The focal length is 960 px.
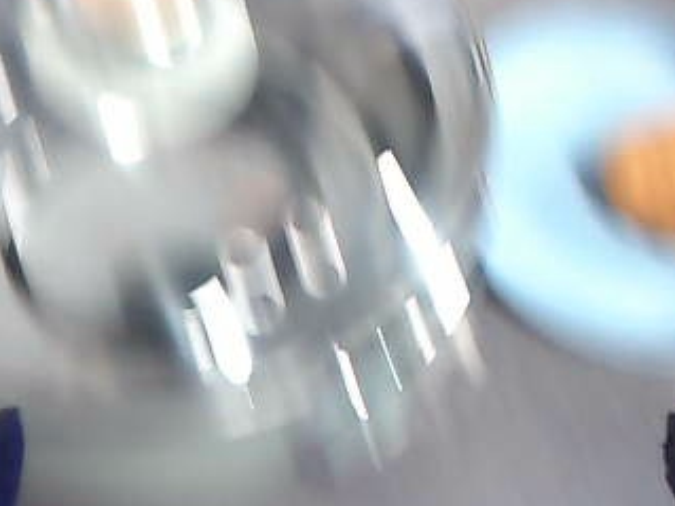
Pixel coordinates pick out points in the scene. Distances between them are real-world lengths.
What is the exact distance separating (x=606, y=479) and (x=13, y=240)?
0.895 feet

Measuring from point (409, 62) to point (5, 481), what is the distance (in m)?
0.287

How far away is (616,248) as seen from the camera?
469mm

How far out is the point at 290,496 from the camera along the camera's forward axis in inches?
16.04

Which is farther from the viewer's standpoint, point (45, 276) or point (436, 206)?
point (45, 276)

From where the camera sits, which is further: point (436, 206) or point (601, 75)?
point (601, 75)

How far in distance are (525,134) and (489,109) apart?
0.161 m

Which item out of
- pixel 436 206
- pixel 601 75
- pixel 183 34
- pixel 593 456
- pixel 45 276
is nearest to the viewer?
pixel 183 34

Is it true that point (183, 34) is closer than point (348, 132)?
Yes

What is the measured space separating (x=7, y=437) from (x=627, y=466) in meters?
0.368

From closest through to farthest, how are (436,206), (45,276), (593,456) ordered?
1. (436,206)
2. (45,276)
3. (593,456)

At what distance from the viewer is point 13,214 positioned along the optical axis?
0.399 metres

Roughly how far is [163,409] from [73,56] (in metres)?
0.114

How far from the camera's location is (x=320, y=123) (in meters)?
0.422

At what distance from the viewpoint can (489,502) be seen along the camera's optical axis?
0.329 feet

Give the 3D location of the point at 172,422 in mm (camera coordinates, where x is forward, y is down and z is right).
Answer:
(291, 51, -50)

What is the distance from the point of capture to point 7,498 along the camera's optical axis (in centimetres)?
10.3

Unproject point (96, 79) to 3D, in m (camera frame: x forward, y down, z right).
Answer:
(0.301, -0.054, -0.075)

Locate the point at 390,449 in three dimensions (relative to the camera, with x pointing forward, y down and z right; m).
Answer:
(0.419, 0.086, 0.023)

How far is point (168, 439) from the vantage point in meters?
0.304

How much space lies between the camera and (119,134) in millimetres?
315

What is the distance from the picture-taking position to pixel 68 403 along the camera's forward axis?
0.913 ft

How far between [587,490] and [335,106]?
0.200 meters
